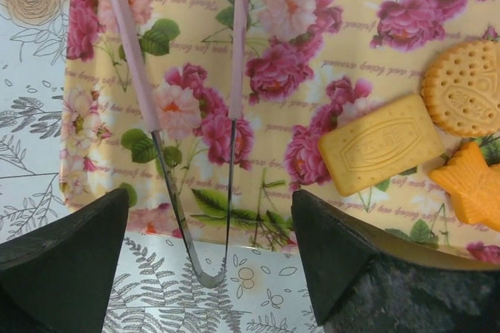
Operator: Give the along-axis distance from the fingertip plane to the orange block sweet located at (483,187).
Robot: 0.008 m
Operator: Compared with the jaws, is the orange block sweet located at (483,187) on the left or the right?
Robot: right
Operator: Checking: how far is the floral tray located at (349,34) from my camera right now?
Robot: 0.169 m
Operator: From the jaws, how far left or right is the floral tray?
Robot: 0.074 m to the right
